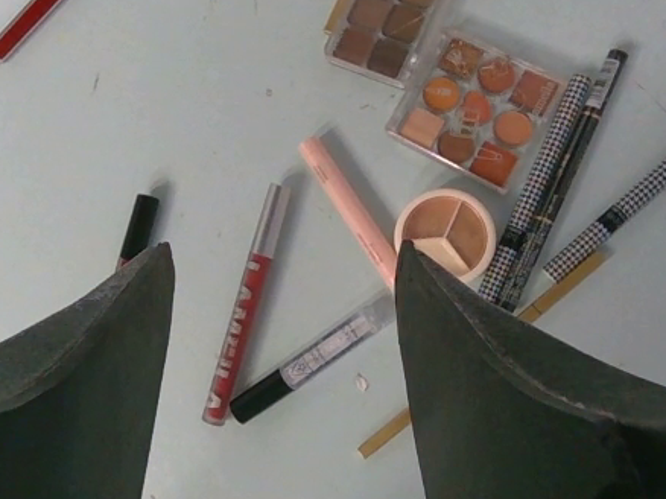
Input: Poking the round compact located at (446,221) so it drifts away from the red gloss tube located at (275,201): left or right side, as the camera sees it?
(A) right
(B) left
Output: (B)
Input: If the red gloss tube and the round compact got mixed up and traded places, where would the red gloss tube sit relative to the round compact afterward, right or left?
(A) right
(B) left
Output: (A)
